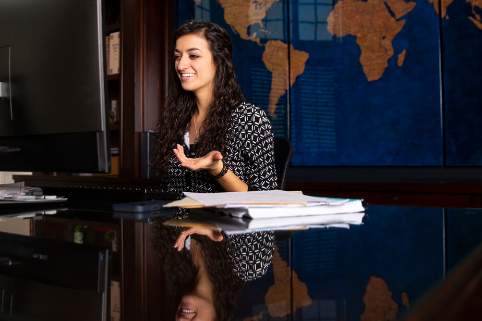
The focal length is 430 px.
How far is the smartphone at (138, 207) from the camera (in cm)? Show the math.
Edges: (112, 207), (171, 201)
Actual span across the line of sight ≈ 13.9 cm
Span in the image = √((171 − 112)² + (207 − 201)²) = 59 px
Distance from the camera = focal length × actual span / span in the image = 430 × 13.9 / 59 = 101.3 cm
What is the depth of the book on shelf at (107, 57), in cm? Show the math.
Edges: (107, 35), (108, 75)
Actual span across the line of sight ≈ 30.3 cm
Span in the image = √((108 − 107)² + (75 − 35)²) = 40 px
Distance from the camera = focal length × actual span / span in the image = 430 × 30.3 / 40 = 325.7 cm
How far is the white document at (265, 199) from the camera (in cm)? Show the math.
Edges: (198, 202), (347, 199)
Actual span across the line of sight ≈ 31.1 cm
Span in the image = √((347 − 198)² + (202 − 199)²) = 149 px
Distance from the camera = focal length × actual span / span in the image = 430 × 31.1 / 149 = 89.8 cm
